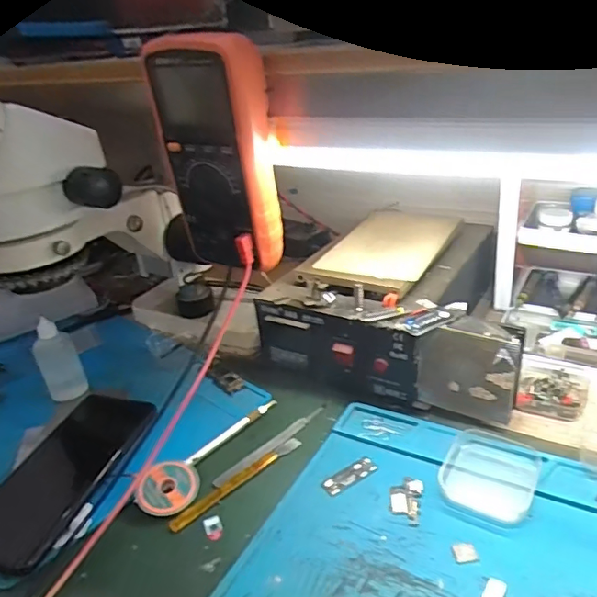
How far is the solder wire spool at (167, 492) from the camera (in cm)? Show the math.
Edge pixels: (135, 490), (198, 490)
Real size ≈ 4.9 cm
Apparent size = 198 - 135 = 63 px
Focal length ≈ 530 px
Depth = focal length × real size / apparent size = 530 × 4.9 / 63 = 41.2 cm
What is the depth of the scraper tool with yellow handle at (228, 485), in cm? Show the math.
Edge pixels: (169, 530), (281, 448)
Real size ≈ 10.9 cm
Apparent size = √((281 - 169)² + (530 - 448)²) = 139 px
Depth = focal length × real size / apparent size = 530 × 10.9 / 139 = 41.6 cm
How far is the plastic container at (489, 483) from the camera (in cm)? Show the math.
Edge pixels: (443, 460), (535, 495)
Real size ≈ 7.1 cm
Apparent size = √((535 - 443)² + (495 - 460)²) = 98 px
Depth = focal length × real size / apparent size = 530 × 7.1 / 98 = 38.4 cm
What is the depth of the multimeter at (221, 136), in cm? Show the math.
Edge pixels: (204, 33), (257, 269)
Real size ≈ 19.3 cm
Apparent size = √((257 - 204)² + (269 - 33)²) = 242 px
Depth = focal length × real size / apparent size = 530 × 19.3 / 242 = 42.3 cm
